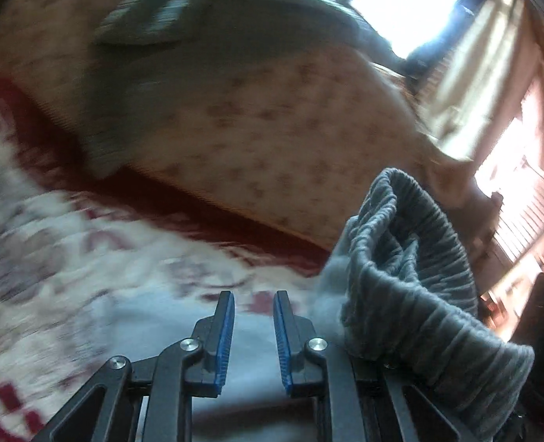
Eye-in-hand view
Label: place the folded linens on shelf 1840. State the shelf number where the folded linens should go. Shelf 1840
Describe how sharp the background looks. The background is blurry and out of focus.
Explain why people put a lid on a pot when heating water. A lid traps heat and steam, so the water boils faster and uses less energy.
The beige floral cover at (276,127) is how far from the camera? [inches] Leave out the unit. 18.9
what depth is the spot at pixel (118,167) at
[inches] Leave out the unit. 13.2
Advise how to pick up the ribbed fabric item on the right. Pinch a raised fold gently and lift slowly so the soft fabric doesn't snag or stretch.
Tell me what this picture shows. A dark two-fingered gripper is over a floral-patterned fabric surface with soft blue-grey fabric lying on it and a ribbed, bunched-up piece close to the camera on the right.
